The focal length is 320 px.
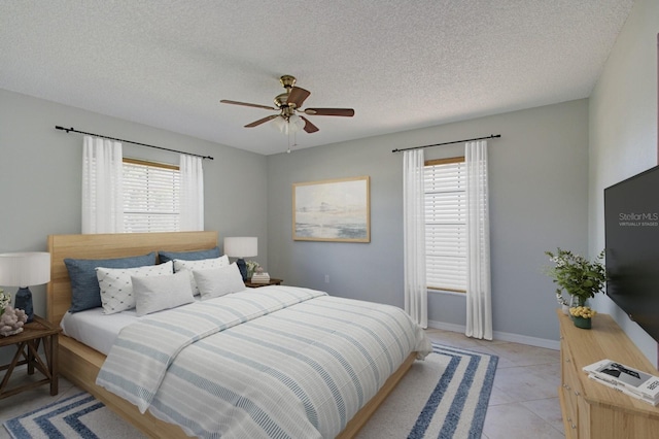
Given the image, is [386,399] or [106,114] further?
[106,114]

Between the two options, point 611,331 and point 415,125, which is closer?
point 611,331

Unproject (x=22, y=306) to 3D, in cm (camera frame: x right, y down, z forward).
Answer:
(-261, 74, 271)

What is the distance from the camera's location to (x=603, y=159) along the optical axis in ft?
8.66

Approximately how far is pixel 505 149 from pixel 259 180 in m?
3.77

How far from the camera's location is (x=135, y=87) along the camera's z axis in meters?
2.84

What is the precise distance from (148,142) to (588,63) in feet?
14.9

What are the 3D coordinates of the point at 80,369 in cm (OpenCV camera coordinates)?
(-204, 123, 261)

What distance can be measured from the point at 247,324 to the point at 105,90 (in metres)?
2.48

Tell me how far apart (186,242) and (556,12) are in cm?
425

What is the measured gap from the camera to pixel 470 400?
97.7 inches

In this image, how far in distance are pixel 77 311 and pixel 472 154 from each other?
4.43 metres

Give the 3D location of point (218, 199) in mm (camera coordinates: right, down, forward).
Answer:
(-1676, -304, 4820)

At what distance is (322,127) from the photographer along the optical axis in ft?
13.5

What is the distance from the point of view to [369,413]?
2.18m

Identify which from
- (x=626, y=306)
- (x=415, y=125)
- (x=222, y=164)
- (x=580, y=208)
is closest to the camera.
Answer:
(x=626, y=306)

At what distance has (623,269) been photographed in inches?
70.2

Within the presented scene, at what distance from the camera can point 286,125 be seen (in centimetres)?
281

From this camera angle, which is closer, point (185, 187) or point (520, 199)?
point (520, 199)

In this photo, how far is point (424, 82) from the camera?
280cm

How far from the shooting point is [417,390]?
264cm

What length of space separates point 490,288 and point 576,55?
7.96ft

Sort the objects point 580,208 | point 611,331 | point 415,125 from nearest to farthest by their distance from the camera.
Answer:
point 611,331 → point 580,208 → point 415,125
